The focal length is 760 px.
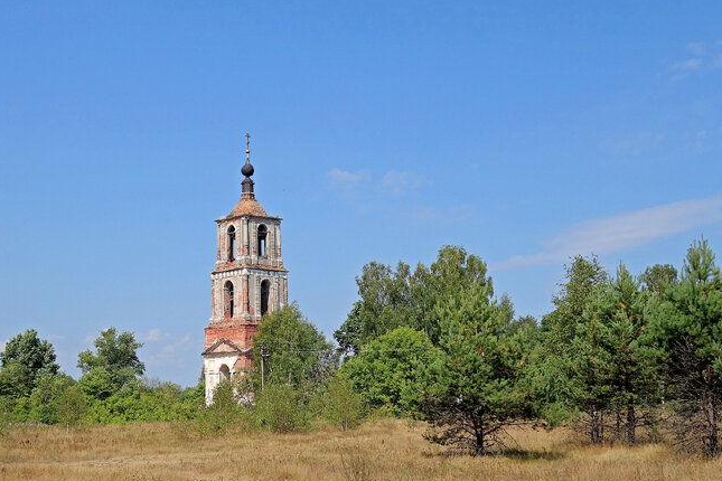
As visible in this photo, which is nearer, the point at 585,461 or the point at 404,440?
the point at 585,461

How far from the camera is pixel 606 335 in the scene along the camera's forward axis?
2582 centimetres

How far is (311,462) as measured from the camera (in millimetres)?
23140

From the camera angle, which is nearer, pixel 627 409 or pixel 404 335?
pixel 627 409

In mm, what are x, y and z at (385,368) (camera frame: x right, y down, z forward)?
(1726, 9586, 56534)

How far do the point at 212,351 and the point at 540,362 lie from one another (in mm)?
36421

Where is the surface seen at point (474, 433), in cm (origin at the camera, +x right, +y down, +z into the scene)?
(378, 660, 2606)

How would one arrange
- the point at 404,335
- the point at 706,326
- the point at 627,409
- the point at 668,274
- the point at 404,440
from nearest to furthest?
the point at 706,326
the point at 627,409
the point at 404,440
the point at 404,335
the point at 668,274

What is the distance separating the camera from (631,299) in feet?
87.2

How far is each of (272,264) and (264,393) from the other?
25985mm

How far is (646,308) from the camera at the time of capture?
25.5 metres

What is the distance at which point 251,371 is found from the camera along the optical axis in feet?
193

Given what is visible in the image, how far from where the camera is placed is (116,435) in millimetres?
40121

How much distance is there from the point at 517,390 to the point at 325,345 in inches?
1663

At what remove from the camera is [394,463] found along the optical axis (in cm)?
2294

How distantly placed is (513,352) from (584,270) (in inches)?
854

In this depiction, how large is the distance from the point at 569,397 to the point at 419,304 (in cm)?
3788

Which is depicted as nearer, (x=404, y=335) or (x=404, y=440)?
(x=404, y=440)

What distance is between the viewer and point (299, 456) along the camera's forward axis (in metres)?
25.0

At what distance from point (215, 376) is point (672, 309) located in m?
45.7

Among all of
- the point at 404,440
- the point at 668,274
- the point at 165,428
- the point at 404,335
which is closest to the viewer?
the point at 404,440

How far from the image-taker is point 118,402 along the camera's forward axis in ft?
180

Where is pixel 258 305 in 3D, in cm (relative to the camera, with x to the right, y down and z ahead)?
(-876, 561, 6364)
